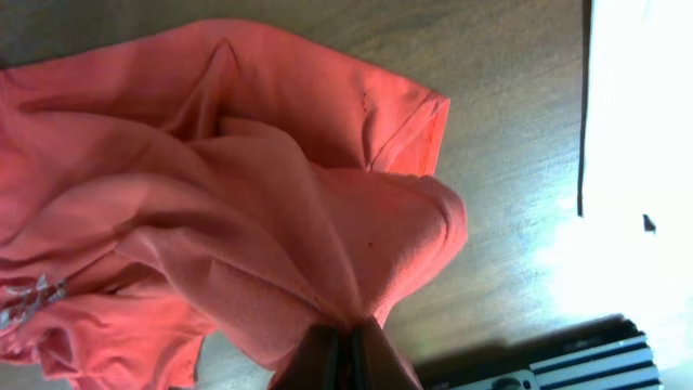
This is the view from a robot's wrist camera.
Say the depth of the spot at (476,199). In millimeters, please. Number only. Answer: 318
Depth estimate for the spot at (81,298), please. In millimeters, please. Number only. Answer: 370
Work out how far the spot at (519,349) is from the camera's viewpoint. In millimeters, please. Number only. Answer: 346
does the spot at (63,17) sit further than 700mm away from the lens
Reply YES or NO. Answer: NO
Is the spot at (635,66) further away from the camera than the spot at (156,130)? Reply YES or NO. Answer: NO
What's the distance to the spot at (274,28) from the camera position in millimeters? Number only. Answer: 306
